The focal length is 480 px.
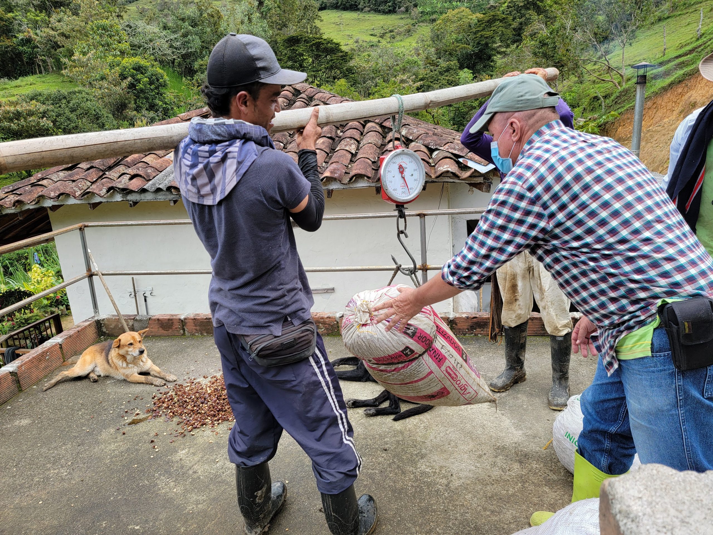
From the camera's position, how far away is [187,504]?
2.77 meters

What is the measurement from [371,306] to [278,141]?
18.3 ft

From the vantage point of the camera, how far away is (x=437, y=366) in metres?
2.60

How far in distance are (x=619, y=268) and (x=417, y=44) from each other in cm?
3561

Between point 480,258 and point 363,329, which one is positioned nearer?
point 480,258

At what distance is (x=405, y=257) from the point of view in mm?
6961

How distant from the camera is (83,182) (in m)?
6.86

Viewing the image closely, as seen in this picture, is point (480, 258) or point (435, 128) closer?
point (480, 258)

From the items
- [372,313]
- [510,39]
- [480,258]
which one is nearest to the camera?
[480,258]

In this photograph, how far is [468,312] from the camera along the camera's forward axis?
4.83m

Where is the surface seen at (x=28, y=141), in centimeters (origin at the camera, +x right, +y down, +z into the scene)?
(-137, -53, 201)

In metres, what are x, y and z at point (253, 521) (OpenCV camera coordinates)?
(-0.52, 1.27, 2.40)

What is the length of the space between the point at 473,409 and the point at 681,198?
76.6 inches

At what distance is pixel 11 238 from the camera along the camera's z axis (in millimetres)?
8750

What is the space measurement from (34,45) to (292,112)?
38.6 metres

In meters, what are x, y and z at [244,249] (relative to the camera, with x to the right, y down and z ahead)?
(-0.44, -0.07, 1.88)

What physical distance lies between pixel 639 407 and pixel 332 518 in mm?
1366

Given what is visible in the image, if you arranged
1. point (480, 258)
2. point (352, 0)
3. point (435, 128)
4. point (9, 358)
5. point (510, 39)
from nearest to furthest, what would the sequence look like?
point (480, 258)
point (9, 358)
point (435, 128)
point (510, 39)
point (352, 0)

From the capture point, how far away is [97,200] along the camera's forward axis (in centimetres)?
663

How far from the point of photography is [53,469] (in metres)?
3.16

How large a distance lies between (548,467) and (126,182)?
243 inches

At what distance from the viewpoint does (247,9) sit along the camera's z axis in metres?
32.3
